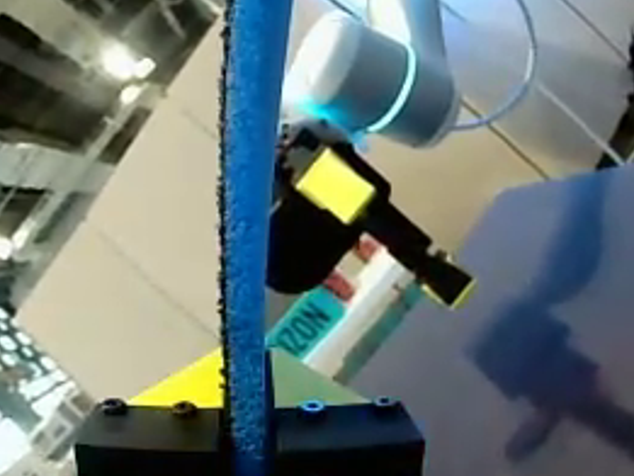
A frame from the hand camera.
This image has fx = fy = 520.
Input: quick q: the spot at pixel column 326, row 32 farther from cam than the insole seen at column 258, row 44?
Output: yes
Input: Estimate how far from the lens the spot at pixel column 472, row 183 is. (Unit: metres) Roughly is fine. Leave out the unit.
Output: 2.2
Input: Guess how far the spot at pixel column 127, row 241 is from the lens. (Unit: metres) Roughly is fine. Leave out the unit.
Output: 2.4
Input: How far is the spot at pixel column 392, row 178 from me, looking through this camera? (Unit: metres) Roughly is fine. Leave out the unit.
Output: 2.2
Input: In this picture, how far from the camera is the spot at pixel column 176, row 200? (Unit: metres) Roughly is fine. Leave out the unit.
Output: 2.3
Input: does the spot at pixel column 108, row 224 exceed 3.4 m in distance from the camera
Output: no
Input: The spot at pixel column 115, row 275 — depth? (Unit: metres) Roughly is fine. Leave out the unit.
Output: 2.4
